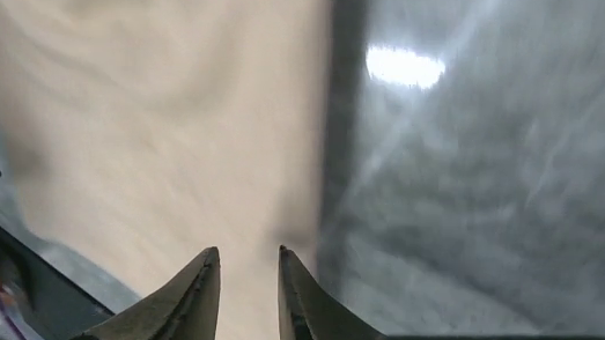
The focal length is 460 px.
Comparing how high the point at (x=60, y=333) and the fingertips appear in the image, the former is lower.
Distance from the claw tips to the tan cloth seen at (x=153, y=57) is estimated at 10 cm.
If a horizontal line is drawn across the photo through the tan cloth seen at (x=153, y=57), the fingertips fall below it.
